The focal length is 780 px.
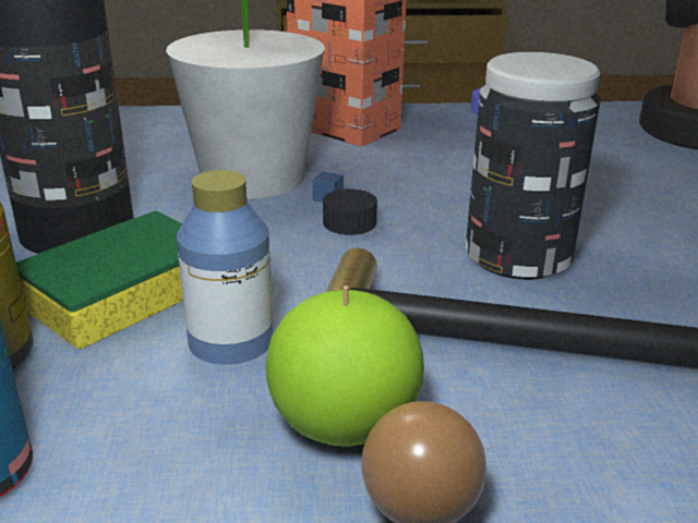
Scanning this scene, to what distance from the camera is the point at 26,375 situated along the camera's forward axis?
0.455 meters

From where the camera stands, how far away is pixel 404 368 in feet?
1.226

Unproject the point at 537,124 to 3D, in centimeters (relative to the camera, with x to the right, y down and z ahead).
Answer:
(12.1, -8.8, 49.6)

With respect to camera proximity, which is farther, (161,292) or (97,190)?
(97,190)

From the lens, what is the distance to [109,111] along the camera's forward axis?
561 millimetres

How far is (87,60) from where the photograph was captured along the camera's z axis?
530 millimetres

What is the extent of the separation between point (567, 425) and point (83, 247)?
32.9 centimetres

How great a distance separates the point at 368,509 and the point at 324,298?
105 mm

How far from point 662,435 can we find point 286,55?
16.11 inches

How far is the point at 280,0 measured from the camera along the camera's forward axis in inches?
83.01

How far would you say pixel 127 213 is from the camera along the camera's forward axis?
60.5 cm

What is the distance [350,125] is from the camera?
788mm

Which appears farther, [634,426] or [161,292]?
[161,292]

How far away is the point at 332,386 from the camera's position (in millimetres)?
362

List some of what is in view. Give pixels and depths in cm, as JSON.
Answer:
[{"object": "block", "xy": [325, 184], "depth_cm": 66.1}, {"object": "sponge", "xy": [105, 279], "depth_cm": 48.6}, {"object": "bottle", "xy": [225, 271], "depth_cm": 43.5}]

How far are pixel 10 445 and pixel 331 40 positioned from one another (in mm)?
520

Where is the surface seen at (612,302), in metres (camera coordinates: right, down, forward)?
(0.181, 0.028, 0.532)

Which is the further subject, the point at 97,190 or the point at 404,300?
the point at 97,190
